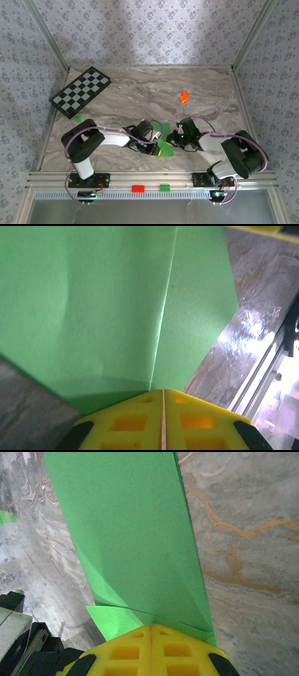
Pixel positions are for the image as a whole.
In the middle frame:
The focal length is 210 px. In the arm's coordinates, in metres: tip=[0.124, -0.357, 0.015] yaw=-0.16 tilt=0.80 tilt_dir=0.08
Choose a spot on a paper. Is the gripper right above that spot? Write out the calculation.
Paper: at (93, 301)
Where the gripper would land: (157, 398)
Gap right in the picture ≈ -0.027 m
Gap up in the picture ≈ 0.048 m
Picture right, in the arm's axes = (cos(yaw), sin(yaw)) = (cos(-0.16), sin(-0.16)) = (0.987, -0.159)
Picture up, in the arm's axes = (-sin(yaw), cos(yaw)) = (0.159, 0.987)
Move = gap right × picture right + gap up × picture up = -0.027 × (0.987, -0.159) + 0.048 × (0.159, 0.987) = (-0.019, 0.052) m
Target = tip + move = (0.124, -0.357) + (-0.019, 0.052) = (0.105, -0.305) m
Distance to move = √((-0.019)² + 0.052²) = 0.055 m
Lined up (within 0.02 m)? 0.055 ≥ 0.02, so no
